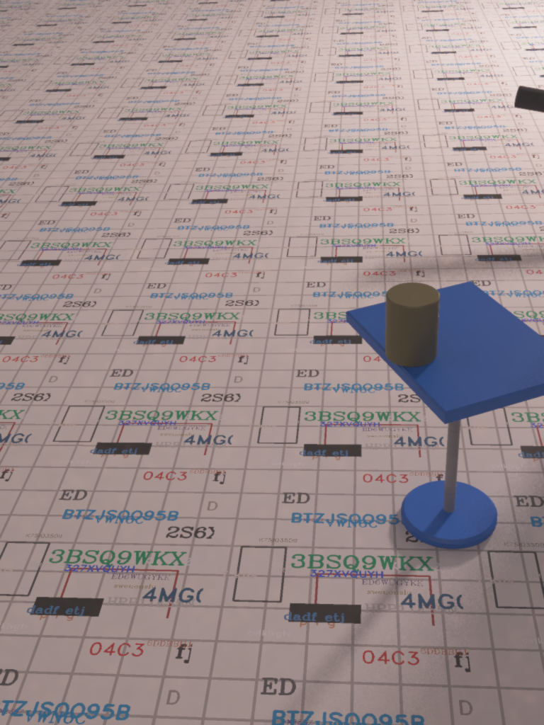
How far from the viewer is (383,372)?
2.439 feet

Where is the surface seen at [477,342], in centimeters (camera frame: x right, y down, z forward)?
(11.4, -1.1, 52.3)

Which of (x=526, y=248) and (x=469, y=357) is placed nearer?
(x=469, y=357)

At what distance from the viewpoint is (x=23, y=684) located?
505mm

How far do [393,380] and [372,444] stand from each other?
3.31 inches

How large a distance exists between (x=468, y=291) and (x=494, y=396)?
0.369ft

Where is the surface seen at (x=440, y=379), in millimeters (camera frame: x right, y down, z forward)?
(88, 9, 494)

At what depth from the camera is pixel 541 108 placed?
942mm

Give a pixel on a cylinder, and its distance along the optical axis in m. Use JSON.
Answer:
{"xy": [411, 324], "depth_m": 0.490}

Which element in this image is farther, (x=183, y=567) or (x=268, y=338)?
(x=268, y=338)

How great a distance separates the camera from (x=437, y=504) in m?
0.597

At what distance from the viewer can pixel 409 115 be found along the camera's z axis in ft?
4.179

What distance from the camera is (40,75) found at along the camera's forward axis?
1.548 metres

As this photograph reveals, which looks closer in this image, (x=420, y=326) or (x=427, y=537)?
(x=420, y=326)

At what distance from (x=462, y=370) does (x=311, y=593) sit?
0.160 m

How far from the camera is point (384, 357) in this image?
0.524 meters

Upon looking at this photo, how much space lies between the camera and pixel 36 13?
1.966 meters
